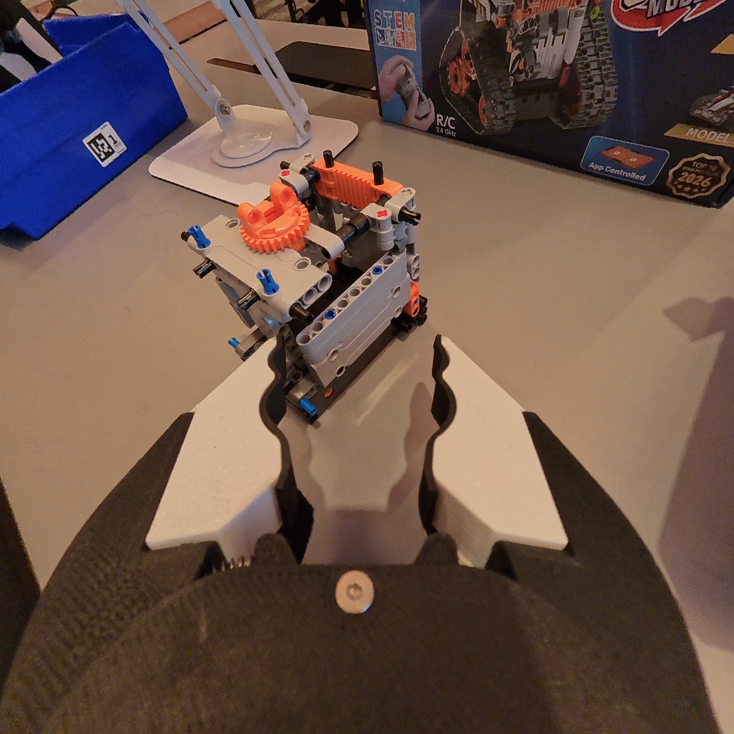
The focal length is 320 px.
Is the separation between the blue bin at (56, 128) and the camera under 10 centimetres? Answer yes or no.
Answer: no
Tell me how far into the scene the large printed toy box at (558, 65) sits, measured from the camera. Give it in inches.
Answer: 9.1 inches
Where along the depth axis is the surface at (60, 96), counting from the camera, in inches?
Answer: 12.5 inches
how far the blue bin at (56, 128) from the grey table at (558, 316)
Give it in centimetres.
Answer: 49.9 centimetres
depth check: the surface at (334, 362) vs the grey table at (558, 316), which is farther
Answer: the grey table at (558, 316)
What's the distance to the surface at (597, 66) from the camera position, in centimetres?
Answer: 21.9 centimetres
